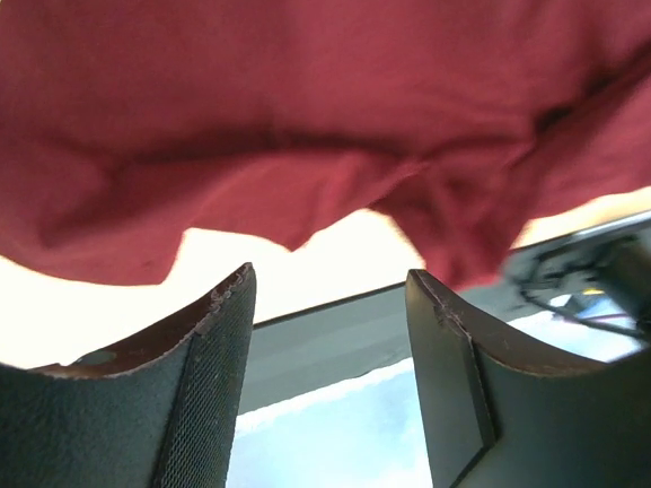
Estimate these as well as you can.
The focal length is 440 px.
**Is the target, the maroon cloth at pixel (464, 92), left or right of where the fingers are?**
right

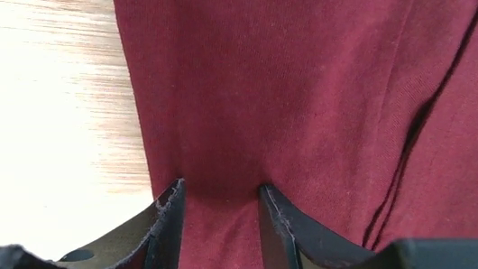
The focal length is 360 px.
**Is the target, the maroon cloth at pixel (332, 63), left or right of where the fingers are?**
right

